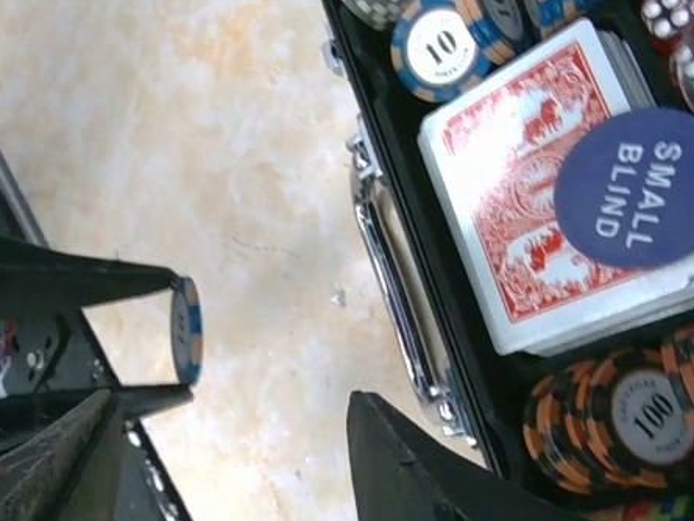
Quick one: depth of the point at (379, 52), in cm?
27.3 cm.
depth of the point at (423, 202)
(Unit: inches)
9.9 in.
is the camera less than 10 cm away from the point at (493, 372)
No.
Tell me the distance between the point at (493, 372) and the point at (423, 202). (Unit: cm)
6.5 cm.
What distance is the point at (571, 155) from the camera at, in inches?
8.9 in.
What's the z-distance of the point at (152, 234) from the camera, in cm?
41.2 cm.
